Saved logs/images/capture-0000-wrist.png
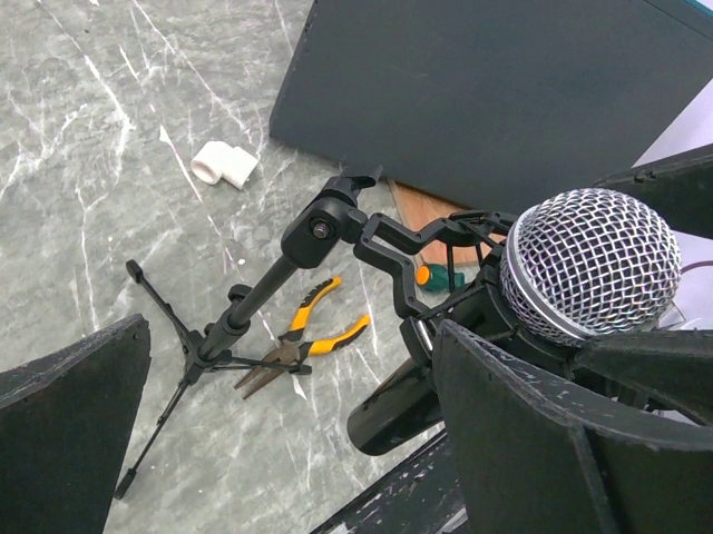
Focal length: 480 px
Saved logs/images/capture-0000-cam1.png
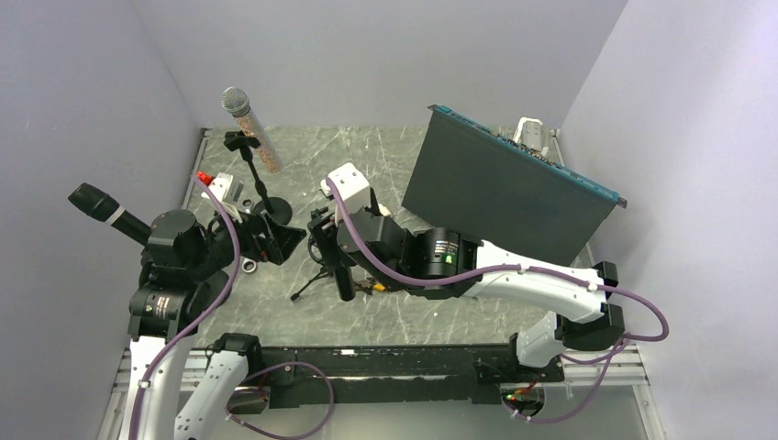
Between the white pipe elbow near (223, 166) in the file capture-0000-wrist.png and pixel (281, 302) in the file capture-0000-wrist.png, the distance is 15.4 centimetres.
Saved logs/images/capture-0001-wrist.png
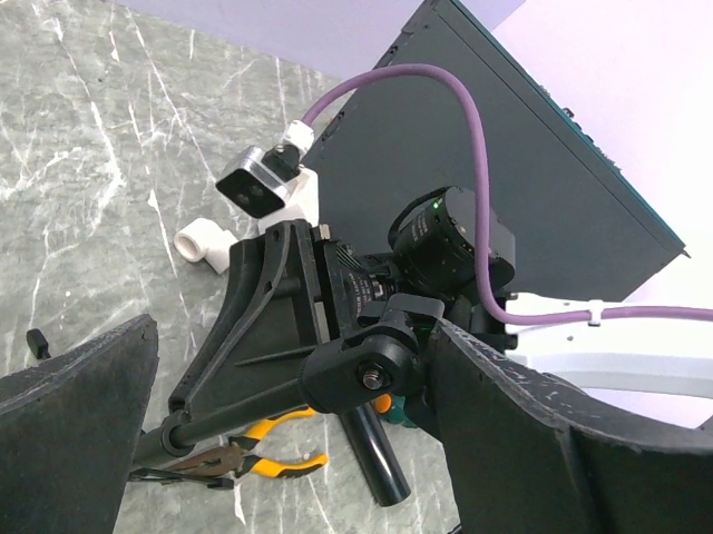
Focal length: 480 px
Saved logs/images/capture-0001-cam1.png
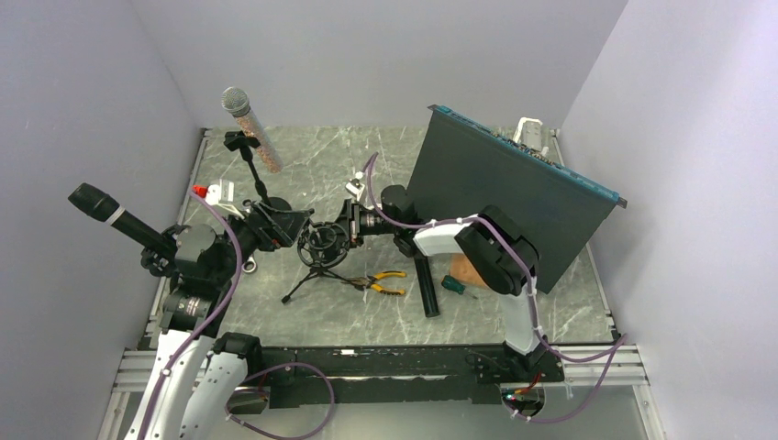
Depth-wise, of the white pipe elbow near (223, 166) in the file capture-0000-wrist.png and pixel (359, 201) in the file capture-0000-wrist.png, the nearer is the white pipe elbow near (223, 166) in the file capture-0000-wrist.png.
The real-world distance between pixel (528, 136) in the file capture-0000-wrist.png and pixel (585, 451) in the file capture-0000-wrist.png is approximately 57.2 centimetres.
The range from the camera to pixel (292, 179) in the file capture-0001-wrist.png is 31.6 centimetres.
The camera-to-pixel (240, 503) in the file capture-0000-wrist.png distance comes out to 40.1 centimetres.
